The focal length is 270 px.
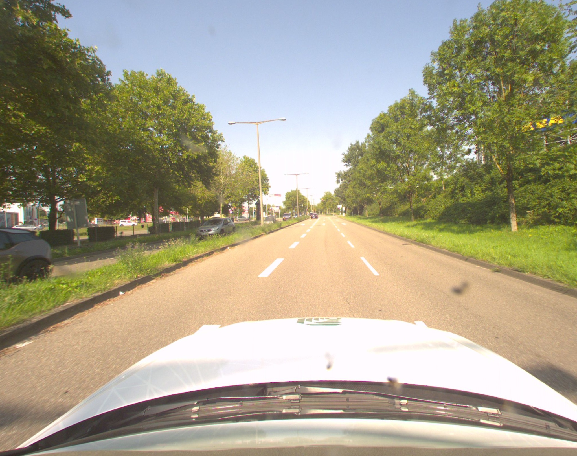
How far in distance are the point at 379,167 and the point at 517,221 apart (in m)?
12.5

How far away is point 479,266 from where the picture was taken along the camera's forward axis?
24.0 ft

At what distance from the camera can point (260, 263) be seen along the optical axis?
9054 millimetres

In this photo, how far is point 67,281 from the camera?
5.66 m

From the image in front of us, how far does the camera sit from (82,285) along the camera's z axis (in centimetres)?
564

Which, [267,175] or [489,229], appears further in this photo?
[267,175]

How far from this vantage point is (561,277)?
4.85m

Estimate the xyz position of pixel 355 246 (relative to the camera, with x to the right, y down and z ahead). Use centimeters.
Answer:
(331, 86, 1302)

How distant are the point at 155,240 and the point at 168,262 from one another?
1453cm

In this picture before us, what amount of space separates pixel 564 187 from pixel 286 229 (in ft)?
71.2

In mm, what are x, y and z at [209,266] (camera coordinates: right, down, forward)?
(-2411, 1164, 8929)

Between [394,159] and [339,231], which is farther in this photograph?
[394,159]

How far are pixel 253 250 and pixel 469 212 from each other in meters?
16.3

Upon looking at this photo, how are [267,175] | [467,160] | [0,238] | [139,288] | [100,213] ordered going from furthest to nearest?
[267,175], [100,213], [467,160], [0,238], [139,288]

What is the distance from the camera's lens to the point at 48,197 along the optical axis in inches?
1093

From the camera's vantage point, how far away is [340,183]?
77.7 meters

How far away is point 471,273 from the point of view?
21.4ft

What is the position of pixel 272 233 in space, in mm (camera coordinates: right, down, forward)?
(-1199, 413, 23794)

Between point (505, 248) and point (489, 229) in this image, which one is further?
point (489, 229)

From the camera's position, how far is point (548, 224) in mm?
12084

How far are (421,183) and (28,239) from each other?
24.9m

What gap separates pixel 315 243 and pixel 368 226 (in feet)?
46.6

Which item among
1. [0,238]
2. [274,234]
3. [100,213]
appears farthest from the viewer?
[100,213]
